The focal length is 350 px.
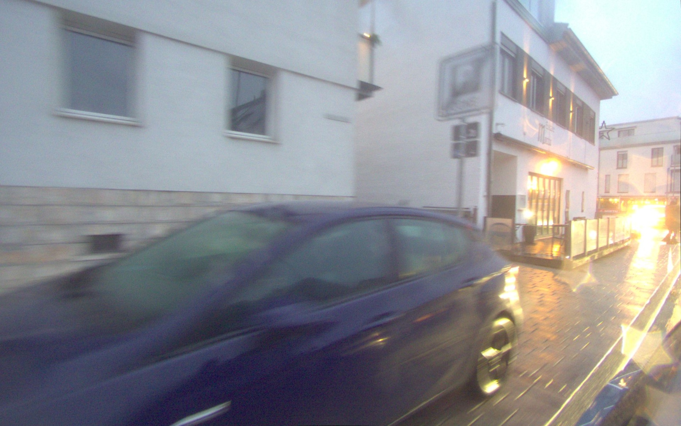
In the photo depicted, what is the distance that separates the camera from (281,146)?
18.7 feet

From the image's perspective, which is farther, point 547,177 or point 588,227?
point 547,177

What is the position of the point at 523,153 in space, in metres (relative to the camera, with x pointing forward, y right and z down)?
(11.64, 6.20, -1.76)

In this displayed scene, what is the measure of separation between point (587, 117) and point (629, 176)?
4051 centimetres

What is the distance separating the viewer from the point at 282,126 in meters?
5.69

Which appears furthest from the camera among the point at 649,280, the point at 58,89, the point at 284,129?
the point at 649,280

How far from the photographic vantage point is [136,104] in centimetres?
464

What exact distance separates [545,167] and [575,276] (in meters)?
7.22

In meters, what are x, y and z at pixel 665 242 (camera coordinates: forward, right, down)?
(14.33, 13.42, 1.33)

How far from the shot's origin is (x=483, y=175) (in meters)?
9.70

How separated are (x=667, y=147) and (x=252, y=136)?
190 feet

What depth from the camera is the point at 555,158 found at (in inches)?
554

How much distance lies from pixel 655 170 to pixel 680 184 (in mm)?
2960

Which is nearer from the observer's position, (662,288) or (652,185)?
(662,288)

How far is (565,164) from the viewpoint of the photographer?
15055mm

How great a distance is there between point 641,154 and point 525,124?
48717 mm

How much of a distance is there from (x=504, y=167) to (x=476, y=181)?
3077mm

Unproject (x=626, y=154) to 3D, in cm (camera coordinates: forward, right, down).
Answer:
(4789, 3952, -704)

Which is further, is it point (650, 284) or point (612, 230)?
point (612, 230)

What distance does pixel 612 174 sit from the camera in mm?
49230

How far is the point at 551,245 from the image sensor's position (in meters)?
10.5

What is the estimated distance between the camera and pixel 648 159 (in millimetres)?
45715

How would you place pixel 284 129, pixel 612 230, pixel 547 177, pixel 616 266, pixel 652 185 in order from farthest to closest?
pixel 652 185
pixel 547 177
pixel 612 230
pixel 616 266
pixel 284 129
